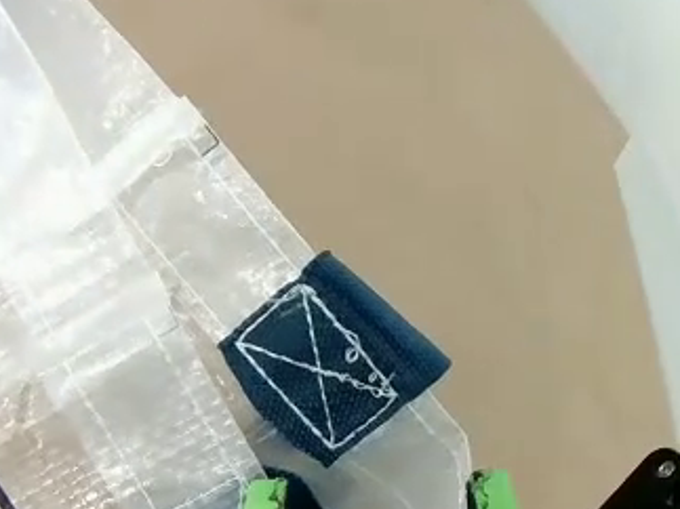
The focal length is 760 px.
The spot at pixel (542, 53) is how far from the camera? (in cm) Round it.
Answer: 74 centimeters
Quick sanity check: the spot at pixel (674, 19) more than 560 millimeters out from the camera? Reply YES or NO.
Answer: YES
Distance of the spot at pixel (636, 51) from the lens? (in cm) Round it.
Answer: 127 centimeters
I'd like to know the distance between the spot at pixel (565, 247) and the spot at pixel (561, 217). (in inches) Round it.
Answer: 1 inch
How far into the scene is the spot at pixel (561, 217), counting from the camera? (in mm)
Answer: 644 millimeters
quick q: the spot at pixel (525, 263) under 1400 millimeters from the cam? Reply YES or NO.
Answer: YES
